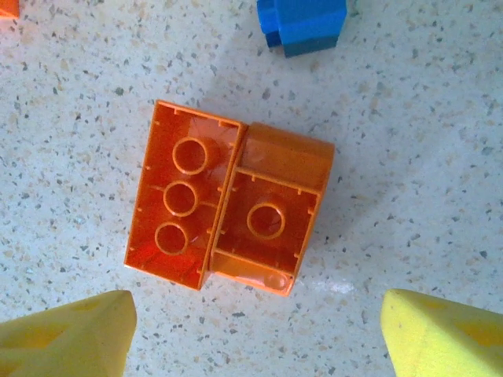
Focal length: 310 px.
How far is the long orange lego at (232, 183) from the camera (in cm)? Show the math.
True size ≈ 5.5 cm
Edges: (212, 271), (246, 125)
Apparent size = √((246 − 212)² + (271 − 125)²) = 150 px
Distance = focal length × true size ÷ apparent size = 310 × 5.5 ÷ 150 = 11.4 cm
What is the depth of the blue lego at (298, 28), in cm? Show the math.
True size ≈ 2.4 cm
Edges: (262, 28), (341, 28)
Apparent size = 341 − 262 = 79 px
Distance = focal length × true size ÷ apparent size = 310 × 2.4 ÷ 79 = 9.4 cm
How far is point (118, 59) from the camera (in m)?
0.128
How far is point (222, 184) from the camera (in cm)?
11.4
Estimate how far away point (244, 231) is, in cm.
11.4
